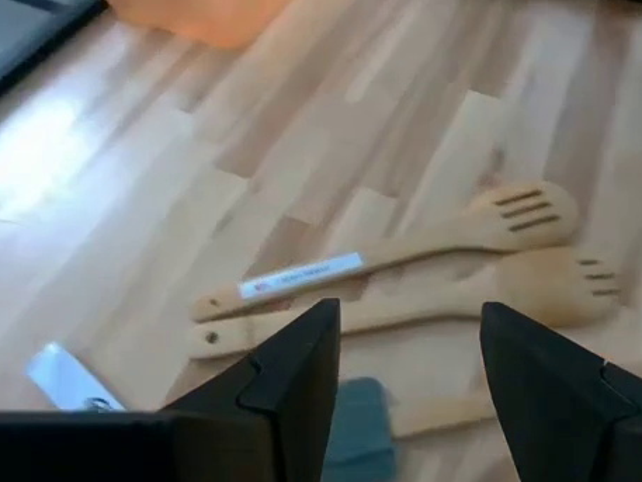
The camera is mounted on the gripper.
> What's the straight distance from the surface at 129,224 over to the surface at 305,255 in inches? Answer in JSON.
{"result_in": 5.8}
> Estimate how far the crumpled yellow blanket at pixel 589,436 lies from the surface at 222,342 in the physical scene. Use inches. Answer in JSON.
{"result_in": null}
> Point to the white label, then give the depth in inches. Answer in JSON.
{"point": [298, 276], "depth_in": 13.1}
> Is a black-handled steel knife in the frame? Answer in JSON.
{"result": false}
